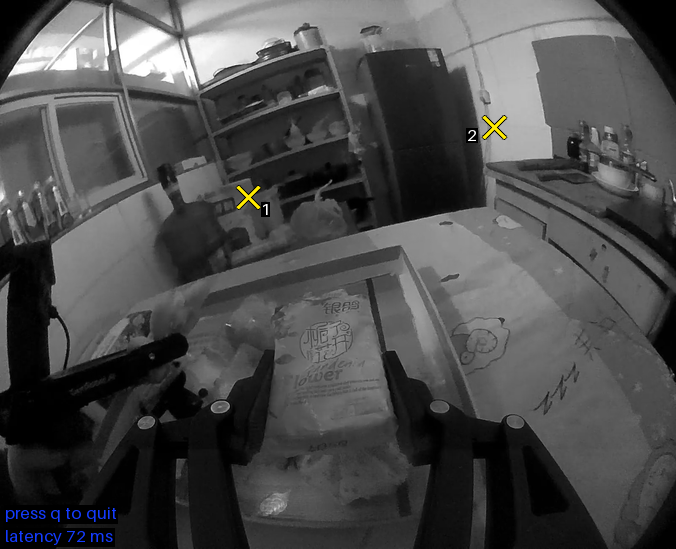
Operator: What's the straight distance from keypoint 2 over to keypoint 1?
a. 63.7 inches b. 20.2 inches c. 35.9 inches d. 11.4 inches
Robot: a.
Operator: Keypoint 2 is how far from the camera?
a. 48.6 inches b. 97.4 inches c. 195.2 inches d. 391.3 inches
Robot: a.
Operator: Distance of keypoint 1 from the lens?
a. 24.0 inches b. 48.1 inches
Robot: b.
